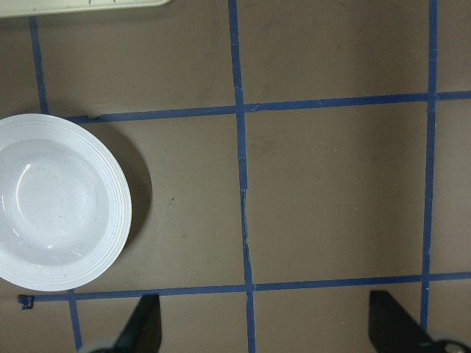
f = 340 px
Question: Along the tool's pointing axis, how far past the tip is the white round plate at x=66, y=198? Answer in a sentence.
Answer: The white round plate at x=66, y=198 lies ahead of the gripper tips, along the gripper axis, by 28.5 centimeters.

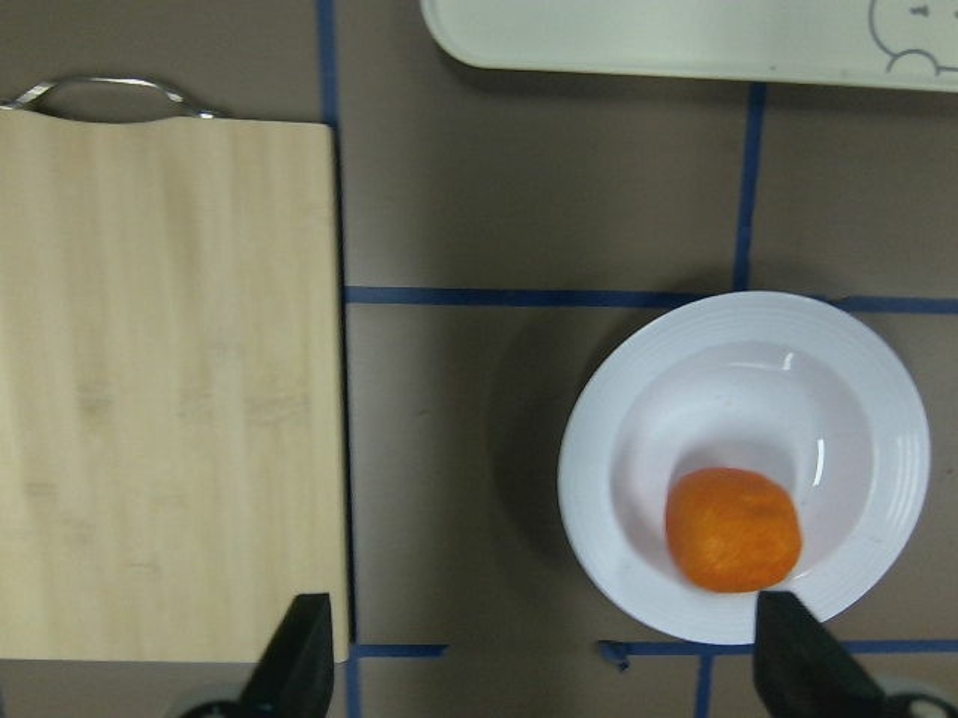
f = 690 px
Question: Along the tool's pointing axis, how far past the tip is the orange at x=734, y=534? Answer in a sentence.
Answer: The orange at x=734, y=534 lies ahead of the gripper tips, along the gripper axis, by 21.6 centimeters.

